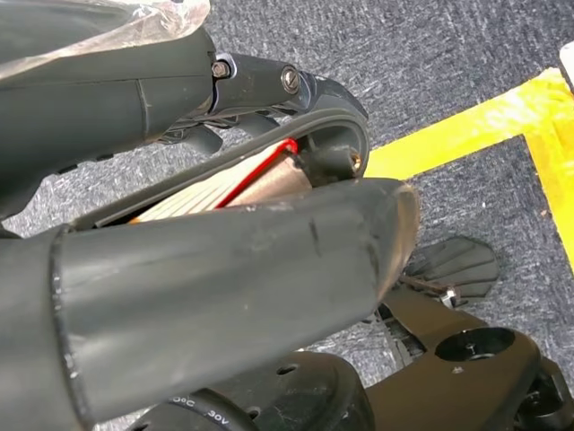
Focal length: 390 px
Query: is point [378, 49] closer than 100 centimetres to the camera
Return a boolean.
Result: true
Query: Report the depth value at point [412, 153]. Measure in cm. Don't use digits.
Result: sixty-four centimetres
Query: Please give distance of point [412, 153] from point [483, 44]. Measure in cm. Don't use digits.
Result: eighteen centimetres
Query: Find the depth of point [483, 44]. Measure in cm. Don't use digits.
Result: fifty-eight centimetres
Query: What is the depth value of point [377, 30] (cm)? Don't use digits.
Result: sixty-four centimetres
Query: I'd like the distance from the camera to point [383, 50]. Measure in cm. Don't use digits.
Result: sixty-four centimetres
